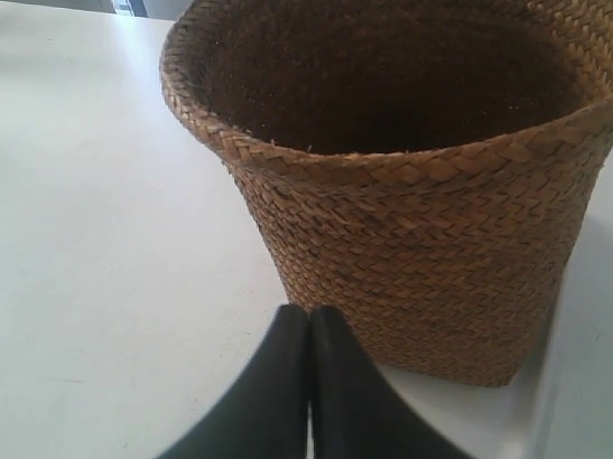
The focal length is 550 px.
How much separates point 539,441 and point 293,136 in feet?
0.874

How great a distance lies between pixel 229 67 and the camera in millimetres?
345

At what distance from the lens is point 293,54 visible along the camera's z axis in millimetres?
398

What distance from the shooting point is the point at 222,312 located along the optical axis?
17.94 inches

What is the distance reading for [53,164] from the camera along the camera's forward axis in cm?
63.6

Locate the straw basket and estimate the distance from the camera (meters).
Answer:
(416, 168), 0.199 meters

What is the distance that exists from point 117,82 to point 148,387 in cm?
48.8

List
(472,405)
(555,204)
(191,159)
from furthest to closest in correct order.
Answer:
(191,159) > (472,405) > (555,204)

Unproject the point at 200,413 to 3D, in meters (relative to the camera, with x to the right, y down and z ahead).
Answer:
(-0.075, 0.129, 0.398)

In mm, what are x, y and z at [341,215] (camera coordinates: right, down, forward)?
(16, -6, 247)

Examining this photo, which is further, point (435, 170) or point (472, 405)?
point (472, 405)

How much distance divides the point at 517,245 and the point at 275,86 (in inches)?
8.32

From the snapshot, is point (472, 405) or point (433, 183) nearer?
point (433, 183)

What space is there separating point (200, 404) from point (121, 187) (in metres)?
0.280

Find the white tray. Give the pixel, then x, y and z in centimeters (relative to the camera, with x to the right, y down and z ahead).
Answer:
(473,415), at (10.8, 12.1, 36.9)

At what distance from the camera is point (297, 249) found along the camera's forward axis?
0.294m

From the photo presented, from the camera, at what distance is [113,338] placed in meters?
0.453

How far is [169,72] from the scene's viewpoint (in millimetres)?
278

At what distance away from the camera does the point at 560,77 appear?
352mm
